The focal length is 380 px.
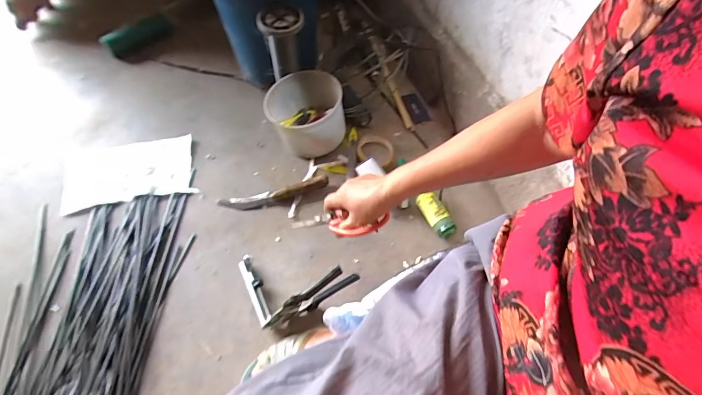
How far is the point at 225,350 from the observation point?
0.64 m

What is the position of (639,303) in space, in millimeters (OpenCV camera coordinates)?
(136, 50, 180)

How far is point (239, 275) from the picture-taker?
703 mm

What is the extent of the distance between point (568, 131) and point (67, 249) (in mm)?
857

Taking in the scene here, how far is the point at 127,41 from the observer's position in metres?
1.00

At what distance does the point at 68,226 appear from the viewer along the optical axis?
2.500 feet

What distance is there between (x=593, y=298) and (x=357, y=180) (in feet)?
1.23

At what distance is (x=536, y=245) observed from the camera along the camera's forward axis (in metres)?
0.30

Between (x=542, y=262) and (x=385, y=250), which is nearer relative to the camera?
(x=542, y=262)

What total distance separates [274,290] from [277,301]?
0.02m

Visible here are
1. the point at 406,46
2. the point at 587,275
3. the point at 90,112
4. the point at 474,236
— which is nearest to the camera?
the point at 587,275

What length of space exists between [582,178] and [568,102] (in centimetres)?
12.1

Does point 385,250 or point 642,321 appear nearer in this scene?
point 642,321

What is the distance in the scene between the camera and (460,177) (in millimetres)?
461

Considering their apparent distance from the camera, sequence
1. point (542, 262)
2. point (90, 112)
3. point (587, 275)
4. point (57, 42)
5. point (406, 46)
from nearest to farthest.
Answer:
point (587, 275) → point (542, 262) → point (406, 46) → point (90, 112) → point (57, 42)

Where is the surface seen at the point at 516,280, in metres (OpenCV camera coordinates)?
(0.131, 0.066, 0.302)

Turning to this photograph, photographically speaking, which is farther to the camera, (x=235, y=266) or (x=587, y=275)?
(x=235, y=266)

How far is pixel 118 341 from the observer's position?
25.01 inches

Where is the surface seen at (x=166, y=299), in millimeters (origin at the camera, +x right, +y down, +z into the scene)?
(-331, 183, 684)

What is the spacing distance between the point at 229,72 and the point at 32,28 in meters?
0.61

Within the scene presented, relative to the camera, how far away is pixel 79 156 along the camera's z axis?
0.79 meters

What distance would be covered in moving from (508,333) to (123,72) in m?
1.10

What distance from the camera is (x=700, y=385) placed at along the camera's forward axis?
0.16 m
